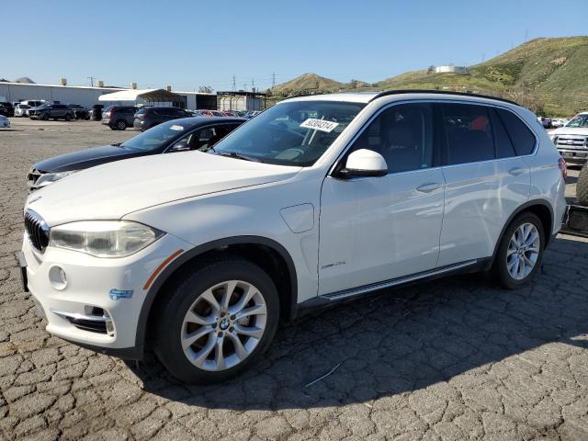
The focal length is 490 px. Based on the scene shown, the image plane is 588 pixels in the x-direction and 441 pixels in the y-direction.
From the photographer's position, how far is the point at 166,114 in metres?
30.2

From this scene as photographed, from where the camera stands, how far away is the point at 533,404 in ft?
9.75

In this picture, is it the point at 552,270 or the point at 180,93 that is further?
the point at 180,93

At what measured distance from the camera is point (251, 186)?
3014 mm

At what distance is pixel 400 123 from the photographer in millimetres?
3793

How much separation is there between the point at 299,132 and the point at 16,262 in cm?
344

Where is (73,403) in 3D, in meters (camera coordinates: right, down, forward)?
(-1.27, 1.06, 2.82)

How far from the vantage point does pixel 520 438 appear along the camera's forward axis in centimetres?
266

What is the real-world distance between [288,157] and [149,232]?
1.26 metres

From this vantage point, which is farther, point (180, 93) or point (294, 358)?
point (180, 93)

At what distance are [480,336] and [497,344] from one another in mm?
155

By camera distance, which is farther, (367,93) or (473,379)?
(367,93)

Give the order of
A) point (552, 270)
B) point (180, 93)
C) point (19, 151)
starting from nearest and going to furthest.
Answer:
1. point (552, 270)
2. point (19, 151)
3. point (180, 93)

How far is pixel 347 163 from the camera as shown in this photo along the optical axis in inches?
128

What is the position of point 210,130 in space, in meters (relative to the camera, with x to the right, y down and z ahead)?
(-1.25, -1.36, 7.36)

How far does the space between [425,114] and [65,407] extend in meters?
3.27

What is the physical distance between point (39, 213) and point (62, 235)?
35 centimetres

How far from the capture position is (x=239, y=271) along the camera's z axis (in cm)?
289

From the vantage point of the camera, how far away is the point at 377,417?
2787mm

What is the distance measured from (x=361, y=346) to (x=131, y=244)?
6.10 feet

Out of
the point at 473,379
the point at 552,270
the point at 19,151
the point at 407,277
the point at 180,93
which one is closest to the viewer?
the point at 473,379

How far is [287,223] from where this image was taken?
10.0 ft

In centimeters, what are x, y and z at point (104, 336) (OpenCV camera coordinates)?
(-104, 64, 268)
